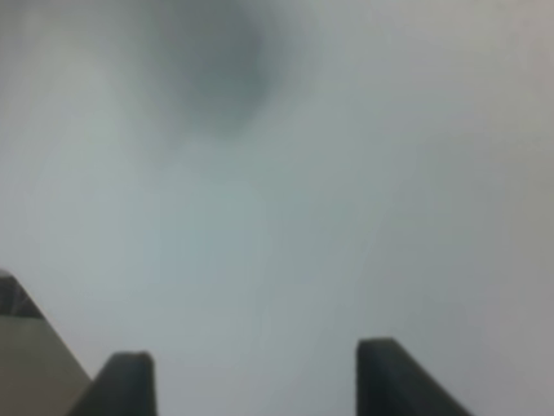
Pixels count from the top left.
How far off is the surface at x=91, y=366 from whoever took this picture? 11.7 inches
For this image, determine the depth of the surface at x=98, y=343. 11.7 inches
What distance separates the surface at x=514, y=366 from the camera? 7.4 inches
